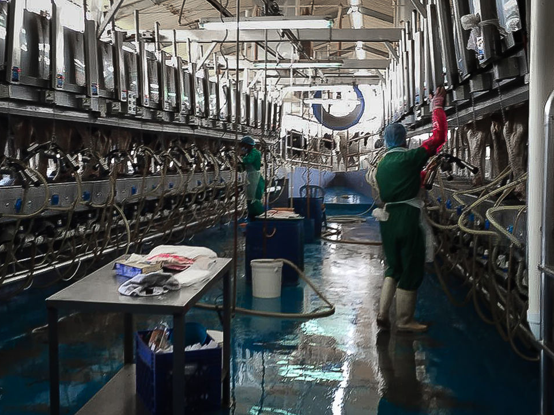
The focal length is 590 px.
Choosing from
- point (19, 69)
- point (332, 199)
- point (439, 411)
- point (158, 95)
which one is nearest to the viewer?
point (439, 411)

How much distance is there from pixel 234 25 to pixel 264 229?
2.28m

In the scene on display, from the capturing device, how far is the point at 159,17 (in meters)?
11.7

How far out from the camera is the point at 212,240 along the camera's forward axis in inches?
336

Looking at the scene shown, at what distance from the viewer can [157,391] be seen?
2433 mm

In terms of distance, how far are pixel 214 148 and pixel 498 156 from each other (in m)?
5.96

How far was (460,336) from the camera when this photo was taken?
3.93 metres

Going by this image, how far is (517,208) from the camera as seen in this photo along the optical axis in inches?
115

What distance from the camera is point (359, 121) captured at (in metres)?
15.6

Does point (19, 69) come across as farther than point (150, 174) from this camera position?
No

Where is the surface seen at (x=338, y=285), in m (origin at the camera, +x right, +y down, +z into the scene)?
(0.58, 0.73, 5.54)

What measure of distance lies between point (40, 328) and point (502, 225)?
3013 mm

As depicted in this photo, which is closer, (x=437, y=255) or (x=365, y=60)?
(x=437, y=255)

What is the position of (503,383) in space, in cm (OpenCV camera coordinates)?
(118, 92, 309)

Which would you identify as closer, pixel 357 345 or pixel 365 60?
pixel 357 345

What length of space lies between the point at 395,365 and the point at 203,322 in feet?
4.70

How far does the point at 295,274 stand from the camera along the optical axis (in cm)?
548

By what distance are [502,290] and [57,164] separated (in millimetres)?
3596

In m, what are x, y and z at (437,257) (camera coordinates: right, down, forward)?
(1.89, 0.59, 6.97)

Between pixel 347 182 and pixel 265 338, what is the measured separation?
13578mm

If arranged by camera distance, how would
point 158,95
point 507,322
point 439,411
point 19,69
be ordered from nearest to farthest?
point 439,411 < point 507,322 < point 19,69 < point 158,95

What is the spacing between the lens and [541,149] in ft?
6.88

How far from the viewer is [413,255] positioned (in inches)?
156
